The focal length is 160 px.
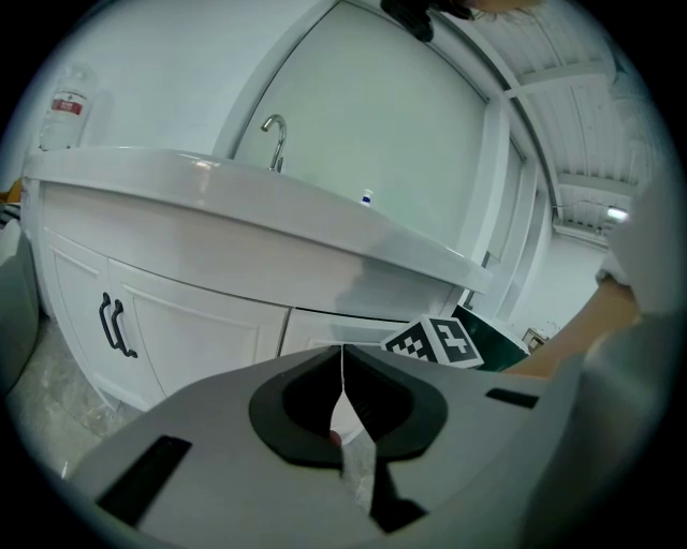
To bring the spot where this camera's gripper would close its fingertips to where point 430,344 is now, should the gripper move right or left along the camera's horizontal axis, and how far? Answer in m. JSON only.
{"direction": "right", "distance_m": 0.075}

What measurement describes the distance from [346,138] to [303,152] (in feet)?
0.765

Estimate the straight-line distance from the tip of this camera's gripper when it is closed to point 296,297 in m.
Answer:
0.116

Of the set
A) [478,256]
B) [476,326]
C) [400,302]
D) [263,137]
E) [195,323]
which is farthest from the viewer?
[478,256]

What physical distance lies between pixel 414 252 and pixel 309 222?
128 mm

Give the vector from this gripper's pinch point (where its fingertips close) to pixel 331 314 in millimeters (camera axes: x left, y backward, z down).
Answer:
(23, -115, 9)

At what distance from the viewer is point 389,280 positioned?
0.232 m

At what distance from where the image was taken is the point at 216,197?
0.384ft

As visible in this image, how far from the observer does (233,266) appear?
168 mm

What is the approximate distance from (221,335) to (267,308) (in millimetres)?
86

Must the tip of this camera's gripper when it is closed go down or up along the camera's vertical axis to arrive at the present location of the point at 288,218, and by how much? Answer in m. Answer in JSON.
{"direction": "up", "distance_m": 0.101}

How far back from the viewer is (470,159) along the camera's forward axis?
93.6 centimetres

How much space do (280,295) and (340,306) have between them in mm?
84

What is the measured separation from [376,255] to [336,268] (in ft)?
0.180

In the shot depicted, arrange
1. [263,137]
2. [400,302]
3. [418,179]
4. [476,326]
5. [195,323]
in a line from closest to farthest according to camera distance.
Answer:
[195,323] < [400,302] < [476,326] < [263,137] < [418,179]

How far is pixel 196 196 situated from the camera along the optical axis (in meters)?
0.112

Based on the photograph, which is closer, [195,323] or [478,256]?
[195,323]

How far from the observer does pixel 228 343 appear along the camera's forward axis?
0.651ft

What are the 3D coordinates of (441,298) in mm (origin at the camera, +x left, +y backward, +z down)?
(-197, -286, 55)

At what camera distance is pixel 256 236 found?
16.3 centimetres

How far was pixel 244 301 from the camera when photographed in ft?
0.612

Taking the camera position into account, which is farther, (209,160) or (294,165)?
(294,165)

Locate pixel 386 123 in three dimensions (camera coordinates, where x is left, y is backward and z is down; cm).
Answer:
(-25.7, -70.4, -83.0)

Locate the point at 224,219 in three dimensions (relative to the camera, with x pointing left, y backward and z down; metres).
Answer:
(0.124, -0.146, -0.055)

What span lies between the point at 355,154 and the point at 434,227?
70.6 cm

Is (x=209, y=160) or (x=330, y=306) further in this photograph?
(x=330, y=306)

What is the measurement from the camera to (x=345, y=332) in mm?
240
